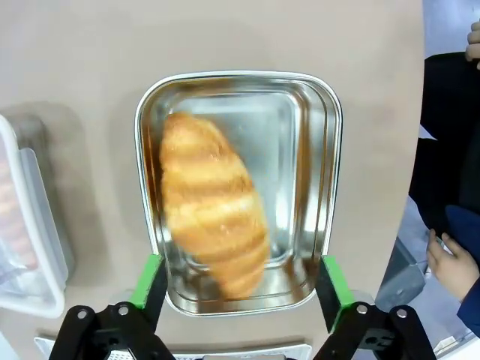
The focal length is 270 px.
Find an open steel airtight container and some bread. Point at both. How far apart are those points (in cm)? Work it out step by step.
Open steel airtight container: pixel (330, 150), depth: about 17.4 cm
Bread: pixel (214, 214), depth: about 16.0 cm
Gap in the image plane: about 8.6 cm
Depth gap = 17.4 - 16.0 = 1.4 cm
Distance = sqrt(gap in the image plane^2 + depth gap^2) = sqrt(8.6^2 + 1.4^2) = 8.7 cm
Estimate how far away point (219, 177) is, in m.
0.16
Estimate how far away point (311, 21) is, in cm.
18.5
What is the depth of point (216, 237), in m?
0.16
